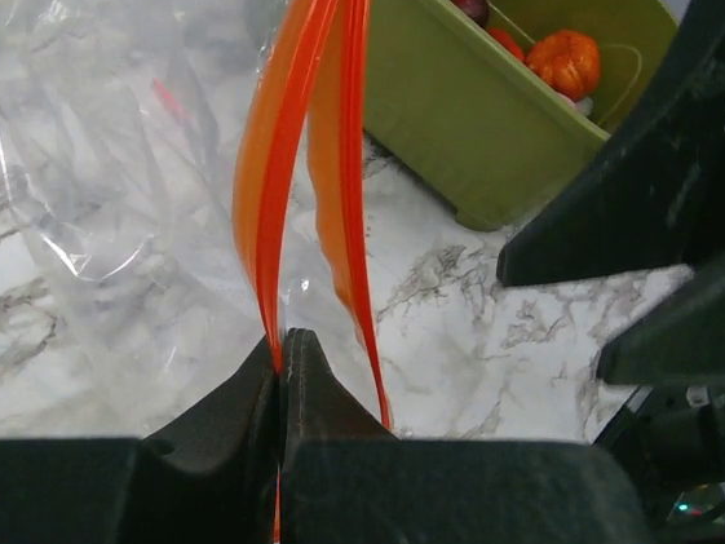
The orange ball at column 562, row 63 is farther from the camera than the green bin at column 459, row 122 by 119 mm.
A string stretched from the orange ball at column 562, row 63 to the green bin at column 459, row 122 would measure 192 mm.
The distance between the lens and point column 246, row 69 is 483 mm.
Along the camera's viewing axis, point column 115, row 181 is 396 mm out.
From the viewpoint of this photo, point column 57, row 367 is 327 mm away.
